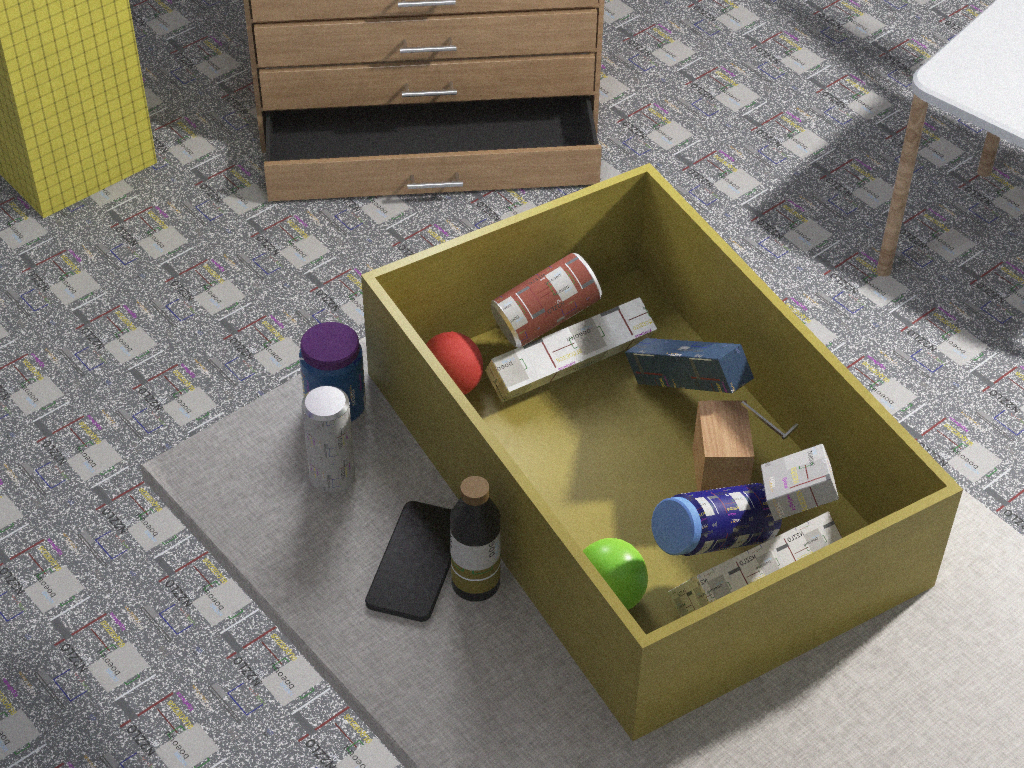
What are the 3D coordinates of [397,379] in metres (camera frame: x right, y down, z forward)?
(-0.135, -0.005, 2.168)

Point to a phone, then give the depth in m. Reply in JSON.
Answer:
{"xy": [413, 563], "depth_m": 2.060}

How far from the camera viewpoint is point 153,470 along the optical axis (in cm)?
215.9

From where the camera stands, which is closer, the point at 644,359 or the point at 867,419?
the point at 867,419

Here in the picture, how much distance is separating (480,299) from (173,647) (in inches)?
39.09

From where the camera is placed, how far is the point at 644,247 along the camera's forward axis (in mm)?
2353

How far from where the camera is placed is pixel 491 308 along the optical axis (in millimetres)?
2222

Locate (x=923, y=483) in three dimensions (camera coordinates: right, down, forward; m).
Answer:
(0.440, 0.106, 1.973)

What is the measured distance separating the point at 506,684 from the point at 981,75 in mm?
1725

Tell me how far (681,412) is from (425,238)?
1453 millimetres

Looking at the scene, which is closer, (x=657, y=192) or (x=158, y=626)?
(x=657, y=192)

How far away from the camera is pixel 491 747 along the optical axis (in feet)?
6.270

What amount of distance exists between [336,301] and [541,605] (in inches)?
61.26

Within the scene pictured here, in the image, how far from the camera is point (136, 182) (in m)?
3.696

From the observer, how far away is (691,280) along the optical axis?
2.272m

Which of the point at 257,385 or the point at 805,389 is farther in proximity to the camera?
the point at 257,385

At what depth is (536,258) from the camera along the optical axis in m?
2.268

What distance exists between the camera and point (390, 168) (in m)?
3.609
